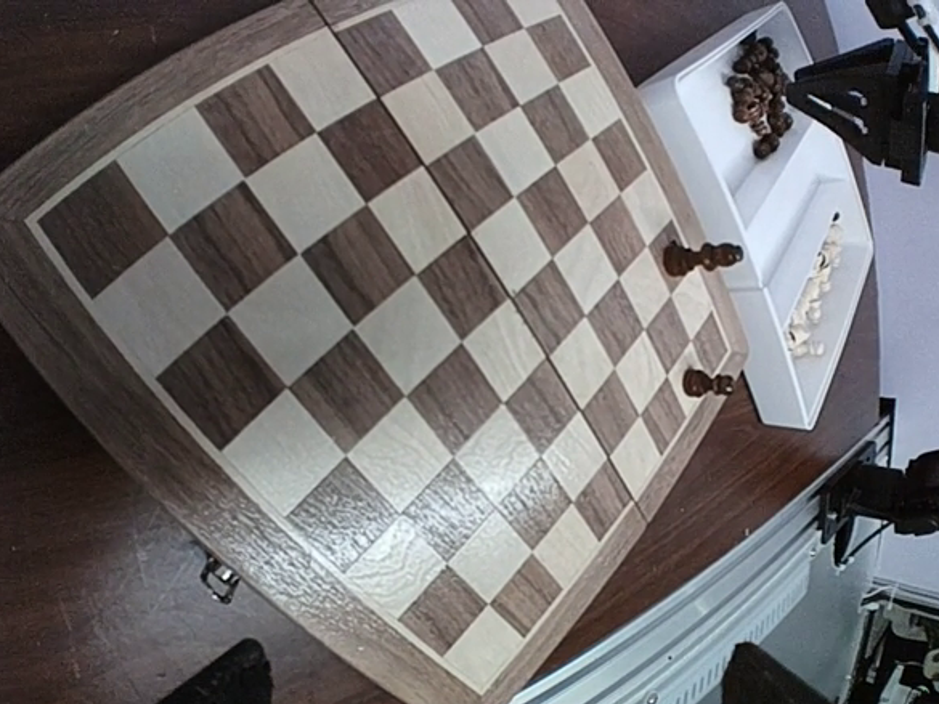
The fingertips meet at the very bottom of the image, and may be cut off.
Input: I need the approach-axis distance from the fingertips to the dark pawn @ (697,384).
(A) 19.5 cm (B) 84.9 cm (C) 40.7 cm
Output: A
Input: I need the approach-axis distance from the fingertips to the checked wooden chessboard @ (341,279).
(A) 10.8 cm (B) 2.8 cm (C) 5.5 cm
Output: A
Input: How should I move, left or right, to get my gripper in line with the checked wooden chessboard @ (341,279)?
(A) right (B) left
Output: B
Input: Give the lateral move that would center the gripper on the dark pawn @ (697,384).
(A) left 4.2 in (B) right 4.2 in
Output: B
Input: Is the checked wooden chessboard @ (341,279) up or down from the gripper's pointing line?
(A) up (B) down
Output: A
